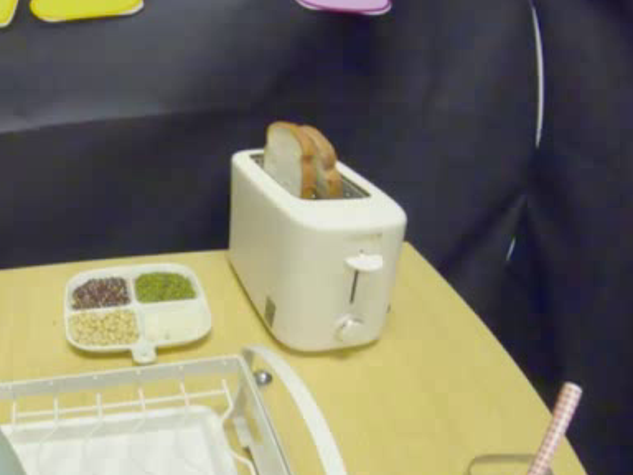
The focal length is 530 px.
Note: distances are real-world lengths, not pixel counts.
The distance of the spot at pixel (76, 467) from the spot at pixel (300, 187) is about 361 mm.
Seen from the camera, of the spot at pixel (320, 235) and the spot at pixel (79, 40) the further one is the spot at pixel (79, 40).
The range offset of the spot at pixel (300, 187) beyond the spot at pixel (76, 467) is 199 mm.
From the viewpoint of this photo, the spot at pixel (363, 70) is 764 mm away.
Ranking the spot at pixel (46, 15) and the spot at pixel (203, 145) by depth, the farther comes out as the spot at pixel (203, 145).
Taking depth into account, the spot at pixel (79, 40) and the spot at pixel (320, 235) are 409 mm apart.
